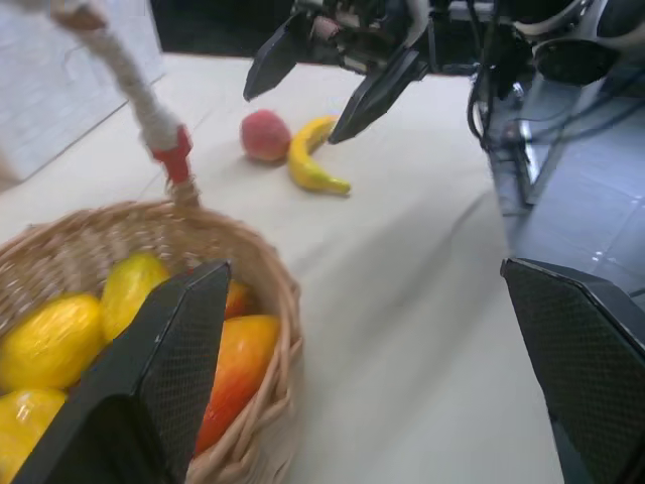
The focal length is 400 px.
Report the depth value at the pink peach at x=265, y=135. Give it in millimeters. Measured from the camera, the pink peach at x=265, y=135 is 474 mm away.
Report the depth value at the spot at pixel x=70, y=26. Give it in millimeters. Measured from the camera, the spot at pixel x=70, y=26 is 159 mm away.
Report the depth value at the yellow banana at x=310, y=164. Give it in millimeters. Measured from the camera, the yellow banana at x=310, y=164 is 452 mm away.
Report the depth value at the spot at pixel x=98, y=345. Give it in millimeters. Measured from the camera, the spot at pixel x=98, y=345 is 269 mm away.
Report the depth value at the spot at pixel x=571, y=24. Give it in millimeters. Measured from the camera, the spot at pixel x=571, y=24 is 279 mm away.
Report the depth value at the spot at pixel x=554, y=68. Give it in millimeters. Measured from the camera, the spot at pixel x=554, y=68 is 305 mm away.
Compared with the spot at pixel x=181, y=405, is the spot at pixel x=396, y=15 closer to the camera? Yes or no? No.
